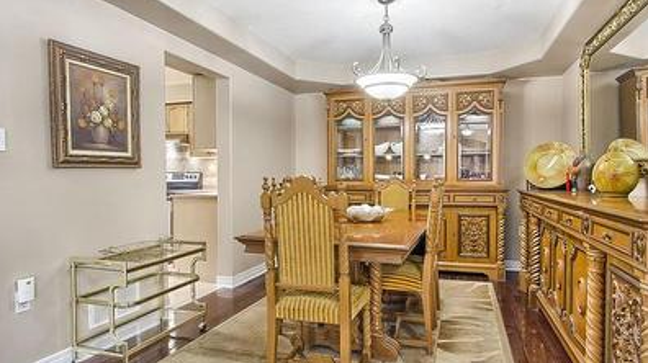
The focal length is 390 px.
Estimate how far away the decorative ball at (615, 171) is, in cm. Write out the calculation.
Endpoints: (591, 174), (640, 174)
Real span ≈ 27.9 cm
Span in pixels = 640 - 591 = 49 px
Depth = focal length × real span / span in pixels = 390 × 27.9 / 49 = 222.1 cm
